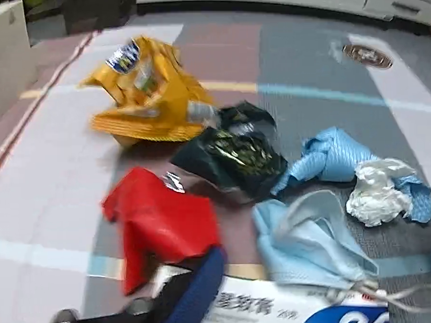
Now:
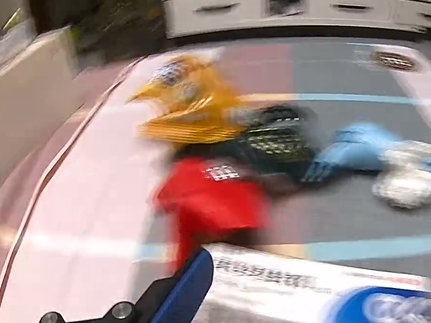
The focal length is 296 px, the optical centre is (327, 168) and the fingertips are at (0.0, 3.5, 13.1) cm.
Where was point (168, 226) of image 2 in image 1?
[121, 236]
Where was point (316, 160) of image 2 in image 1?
[280, 171]
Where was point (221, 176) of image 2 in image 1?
[179, 189]
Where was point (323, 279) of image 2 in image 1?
[290, 302]
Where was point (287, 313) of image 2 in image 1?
out of view
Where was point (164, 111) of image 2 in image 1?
[119, 101]
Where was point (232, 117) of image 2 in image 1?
[192, 112]
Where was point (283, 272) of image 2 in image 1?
[248, 297]
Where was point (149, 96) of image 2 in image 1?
[104, 81]
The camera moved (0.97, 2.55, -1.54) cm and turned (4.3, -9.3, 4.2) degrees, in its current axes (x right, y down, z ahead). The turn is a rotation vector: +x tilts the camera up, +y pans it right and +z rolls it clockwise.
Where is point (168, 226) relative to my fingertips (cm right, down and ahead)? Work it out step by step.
Match in image 1: (121, 236)
Lens distortion: too large to triangulate
Depth ≈ 19.8 cm
Right of the camera ≈ -12.1 cm
Down from the camera ≈ 4.4 cm
Offset = (right, down, depth) - fingertips = (-12.1, 4.4, 19.8) - (0.0, 3.5, 13.1) = (-12.1, 0.9, 6.7) cm
Between the fingers? no
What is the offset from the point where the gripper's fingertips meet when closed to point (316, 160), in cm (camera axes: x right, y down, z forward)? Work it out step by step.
Match in image 1: (280, 171)
Lens distortion: small
With the camera's turn undone = (280, 171) rotated by (-4.3, 9.3, -4.2) degrees = (329, 195)
Disparity in y = 195 - 160 = 35 px
Pixels from centre = 195 - 168 = 27 px
Depth = (focal length * move down - pixels from centre * move ahead) / disparity = (296 * 2.55 - 27 * (-1.54)) / 35 = (754.8 - (-41.58)) / 35 = 796.38 / 35 = 22.8 cm
Right of the camera = (x - centre x) * depth / focal length = (316 - 327) * 22.8 / 296 = -0.8 cm
Down from the camera = (y - centre y) * depth / focal length = (160 - 168) * 22.8 / 296 = -0.6 cm
Offset = (right, down, depth) - fingertips = (-0.8, -0.6, 22.8) - (0.0, 3.5, 13.1) = (-0.8, -4.1, 9.7) cm
Between the fingers? no
